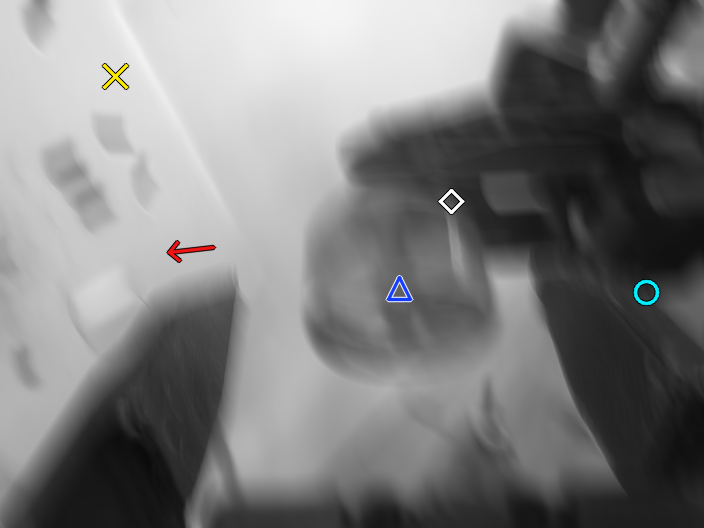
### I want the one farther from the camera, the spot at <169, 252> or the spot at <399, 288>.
The spot at <169, 252>

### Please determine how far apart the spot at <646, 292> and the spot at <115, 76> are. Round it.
13 centimeters

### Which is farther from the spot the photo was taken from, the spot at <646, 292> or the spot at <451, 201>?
The spot at <451, 201>

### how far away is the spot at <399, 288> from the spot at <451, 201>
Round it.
3 centimeters

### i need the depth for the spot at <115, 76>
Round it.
11 centimeters

